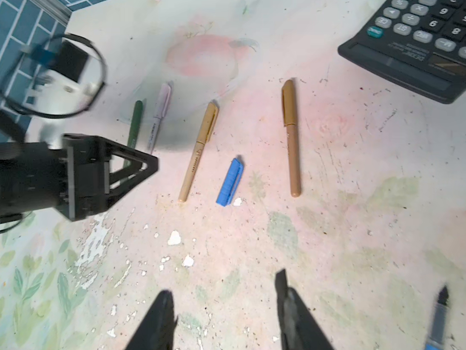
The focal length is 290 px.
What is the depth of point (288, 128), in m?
0.350
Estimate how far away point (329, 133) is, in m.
0.333
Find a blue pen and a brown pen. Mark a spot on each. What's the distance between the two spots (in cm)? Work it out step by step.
Blue pen: at (236, 168), depth ≈ 36.5 cm
Brown pen: at (290, 106), depth ≈ 35.8 cm
Gap in the image plane ≈ 9.9 cm
Depth gap = 36.5 − 35.8 = 0.7 cm
Total distance = √(gap in the image plane² + depth gap²) = √(9.9² + 0.7²) = 9.9 cm
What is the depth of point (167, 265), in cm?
37.6
